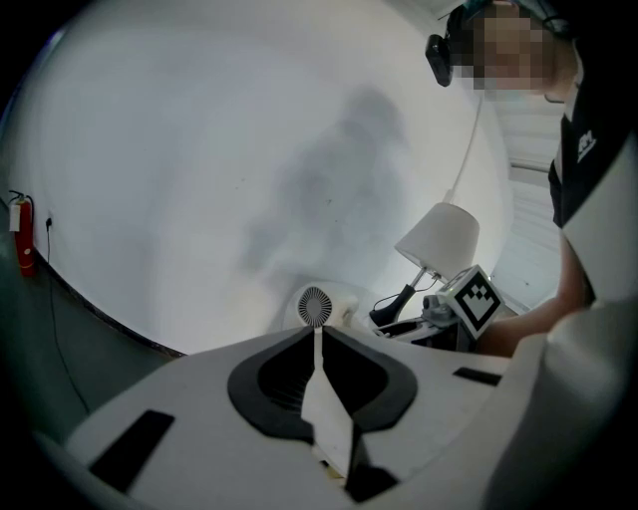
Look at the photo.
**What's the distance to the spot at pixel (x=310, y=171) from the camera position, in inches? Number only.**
15.7

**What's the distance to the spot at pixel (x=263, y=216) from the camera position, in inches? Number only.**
16.0

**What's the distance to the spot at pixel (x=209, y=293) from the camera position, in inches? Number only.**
16.9

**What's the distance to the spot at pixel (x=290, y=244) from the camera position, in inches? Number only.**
18.0

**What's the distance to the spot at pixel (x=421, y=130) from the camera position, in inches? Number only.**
17.1

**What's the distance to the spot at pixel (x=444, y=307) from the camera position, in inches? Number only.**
6.2

